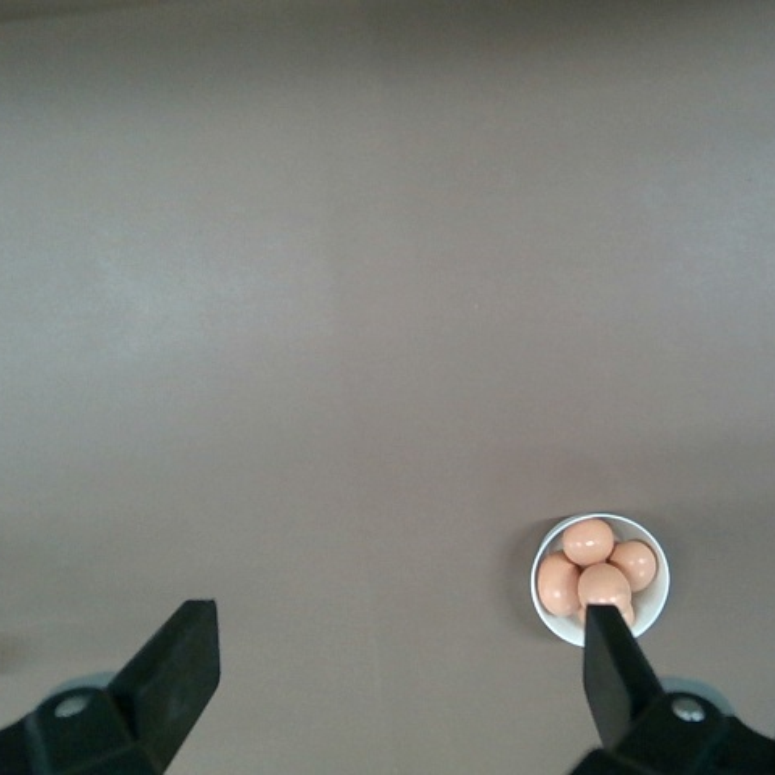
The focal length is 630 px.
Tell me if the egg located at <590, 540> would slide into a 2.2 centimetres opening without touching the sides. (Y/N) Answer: N
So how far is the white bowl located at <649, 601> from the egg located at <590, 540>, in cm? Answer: approx. 7.9 centimetres
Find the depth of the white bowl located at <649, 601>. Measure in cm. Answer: approx. 53.4 centimetres
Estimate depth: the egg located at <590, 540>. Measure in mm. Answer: approx. 522 millimetres
